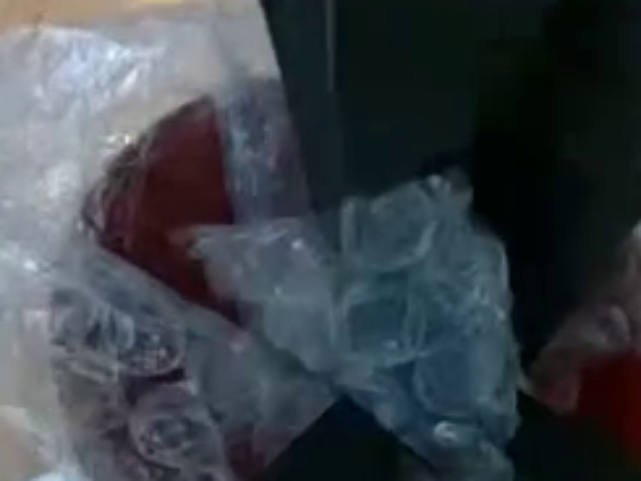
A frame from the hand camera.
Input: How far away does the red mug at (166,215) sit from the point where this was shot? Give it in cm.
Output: Close to 11.9 cm.
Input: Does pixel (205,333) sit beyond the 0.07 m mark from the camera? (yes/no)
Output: yes
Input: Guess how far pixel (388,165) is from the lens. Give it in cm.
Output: I'd estimate 9.6 cm.
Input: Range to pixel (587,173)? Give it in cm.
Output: About 10.2 cm.
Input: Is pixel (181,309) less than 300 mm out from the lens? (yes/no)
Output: yes
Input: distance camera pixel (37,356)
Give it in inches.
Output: About 4.7 in.
